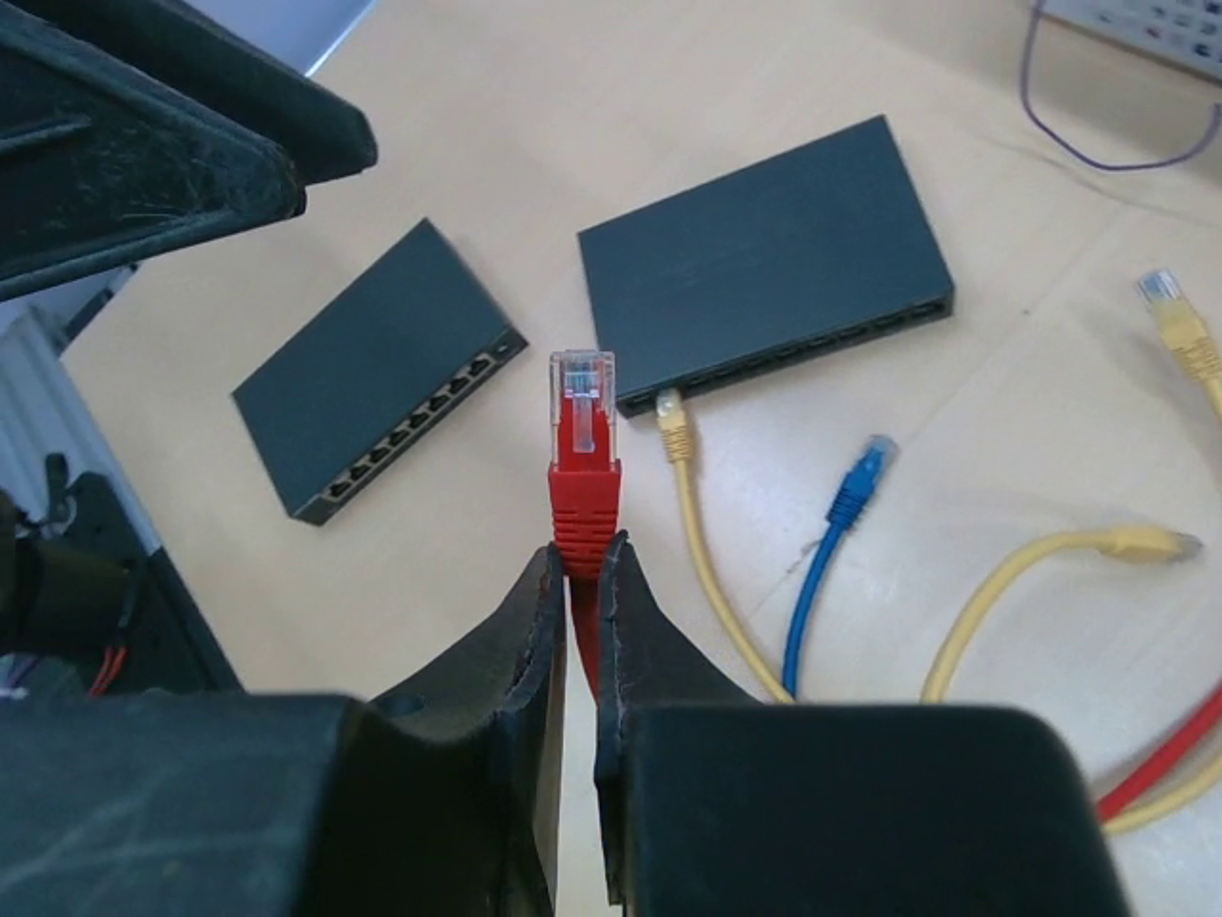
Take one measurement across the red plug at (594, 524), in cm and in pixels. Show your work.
Physical size ≈ 1.2 cm
Endpoints: (554, 524), (617, 524)
Size in the image = 617 − 554 = 63 px
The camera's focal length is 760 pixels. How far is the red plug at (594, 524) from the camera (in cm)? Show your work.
Distance from the camera = focal length × physical size ÷ size in the image = 760 × 1.2 ÷ 63 = 14.5 cm
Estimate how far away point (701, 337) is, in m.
0.347
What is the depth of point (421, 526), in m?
0.397
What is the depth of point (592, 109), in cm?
44.8
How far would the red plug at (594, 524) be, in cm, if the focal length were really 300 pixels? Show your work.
Distance from the camera = focal length × physical size ÷ size in the image = 300 × 1.2 ÷ 63 = 5.7 cm
